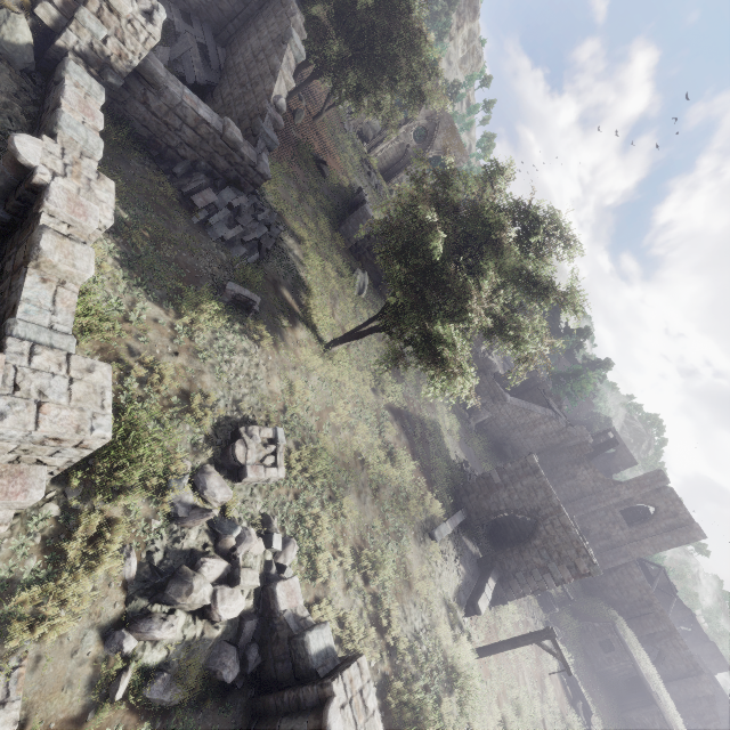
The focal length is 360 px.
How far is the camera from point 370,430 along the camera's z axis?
16047 millimetres

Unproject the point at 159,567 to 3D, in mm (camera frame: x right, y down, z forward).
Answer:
(-3653, 3592, 6477)

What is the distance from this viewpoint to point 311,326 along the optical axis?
1545cm

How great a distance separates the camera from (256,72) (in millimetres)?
14359

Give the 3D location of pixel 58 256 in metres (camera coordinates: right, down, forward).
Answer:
(-4.92, -1.75, 5.86)

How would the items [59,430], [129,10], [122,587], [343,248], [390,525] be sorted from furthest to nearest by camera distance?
1. [343,248]
2. [390,525]
3. [129,10]
4. [122,587]
5. [59,430]

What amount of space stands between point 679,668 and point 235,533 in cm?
4220

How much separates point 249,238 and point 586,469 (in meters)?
37.1

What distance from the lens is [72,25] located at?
27.8 feet

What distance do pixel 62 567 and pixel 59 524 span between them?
638mm

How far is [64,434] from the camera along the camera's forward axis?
4.71 m

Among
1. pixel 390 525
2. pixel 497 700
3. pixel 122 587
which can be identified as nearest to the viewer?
pixel 122 587

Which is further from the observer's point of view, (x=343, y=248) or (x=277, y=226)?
(x=343, y=248)

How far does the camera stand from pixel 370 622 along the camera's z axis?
10.7 metres

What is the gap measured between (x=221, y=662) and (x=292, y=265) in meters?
13.6

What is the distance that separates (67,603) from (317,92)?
37693mm

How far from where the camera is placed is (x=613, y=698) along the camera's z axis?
82.8 ft

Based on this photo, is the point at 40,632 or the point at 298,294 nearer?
the point at 40,632

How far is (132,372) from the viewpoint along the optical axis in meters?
7.71

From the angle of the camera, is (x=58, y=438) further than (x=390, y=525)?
No

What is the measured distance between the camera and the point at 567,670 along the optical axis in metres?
13.7

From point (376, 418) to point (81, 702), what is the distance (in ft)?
42.8

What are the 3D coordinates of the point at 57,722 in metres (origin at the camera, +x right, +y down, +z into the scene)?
(-4.07, 4.73, 4.83)
